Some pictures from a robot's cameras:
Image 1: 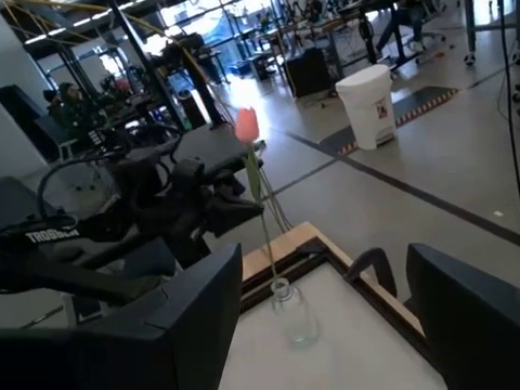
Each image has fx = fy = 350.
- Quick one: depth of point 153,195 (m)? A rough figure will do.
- 0.5 meters
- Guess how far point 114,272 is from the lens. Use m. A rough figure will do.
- 1.4 meters
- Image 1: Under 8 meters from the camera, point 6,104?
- yes
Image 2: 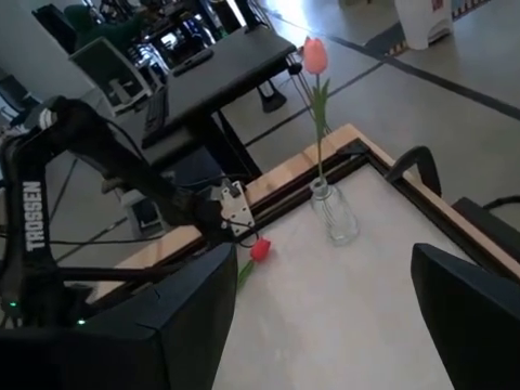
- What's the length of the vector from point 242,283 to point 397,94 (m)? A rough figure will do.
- 2.1 meters
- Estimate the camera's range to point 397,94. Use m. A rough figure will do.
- 2.3 meters
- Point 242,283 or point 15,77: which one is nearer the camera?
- point 242,283
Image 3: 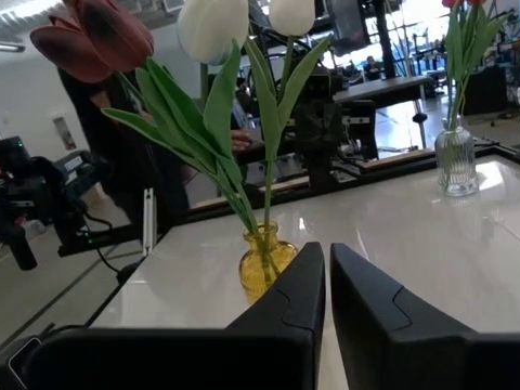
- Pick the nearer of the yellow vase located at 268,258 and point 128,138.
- the yellow vase located at 268,258
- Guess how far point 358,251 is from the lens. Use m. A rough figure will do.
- 0.5 meters
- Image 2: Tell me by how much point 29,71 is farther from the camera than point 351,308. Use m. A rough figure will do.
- 4.4 meters
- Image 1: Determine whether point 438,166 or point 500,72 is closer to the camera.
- point 438,166
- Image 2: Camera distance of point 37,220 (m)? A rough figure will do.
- 0.5 meters
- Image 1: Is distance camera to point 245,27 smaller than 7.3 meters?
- yes
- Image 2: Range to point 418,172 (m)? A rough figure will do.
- 0.7 meters
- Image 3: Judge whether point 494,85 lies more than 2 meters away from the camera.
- yes
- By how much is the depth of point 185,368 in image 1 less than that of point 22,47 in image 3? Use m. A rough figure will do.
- 4.6 meters
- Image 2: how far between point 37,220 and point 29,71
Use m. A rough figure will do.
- 5.5 meters
